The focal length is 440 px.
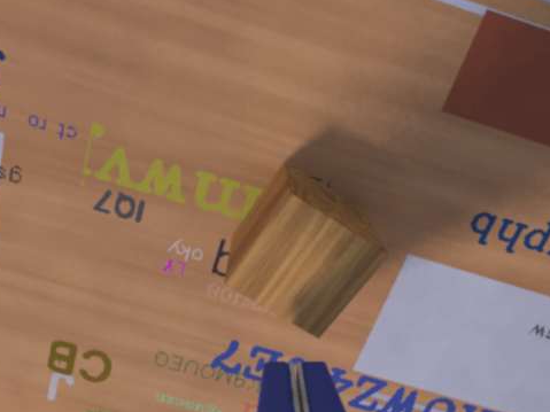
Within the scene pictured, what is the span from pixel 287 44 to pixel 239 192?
0.159 feet

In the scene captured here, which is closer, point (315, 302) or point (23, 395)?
point (315, 302)

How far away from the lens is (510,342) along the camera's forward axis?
0.17 meters

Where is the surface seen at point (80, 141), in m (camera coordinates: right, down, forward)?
(-0.063, -0.021, 0.137)

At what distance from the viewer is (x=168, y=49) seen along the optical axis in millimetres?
128

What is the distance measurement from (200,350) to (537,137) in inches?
5.36

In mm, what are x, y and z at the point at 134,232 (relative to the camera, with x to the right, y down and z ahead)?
(-48, 9, 149)

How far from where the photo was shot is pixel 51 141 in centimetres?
13.7

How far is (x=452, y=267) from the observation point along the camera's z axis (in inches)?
6.14

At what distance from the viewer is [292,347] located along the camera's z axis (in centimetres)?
16.7

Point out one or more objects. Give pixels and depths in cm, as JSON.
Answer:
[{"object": "cube", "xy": [303, 251], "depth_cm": 11.7}]

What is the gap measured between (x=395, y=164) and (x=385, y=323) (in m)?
0.06

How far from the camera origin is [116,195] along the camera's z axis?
14.4cm

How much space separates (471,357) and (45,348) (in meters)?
0.16

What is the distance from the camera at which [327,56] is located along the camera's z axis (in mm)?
130

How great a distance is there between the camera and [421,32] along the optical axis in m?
0.13

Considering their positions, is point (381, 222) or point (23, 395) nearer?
point (381, 222)
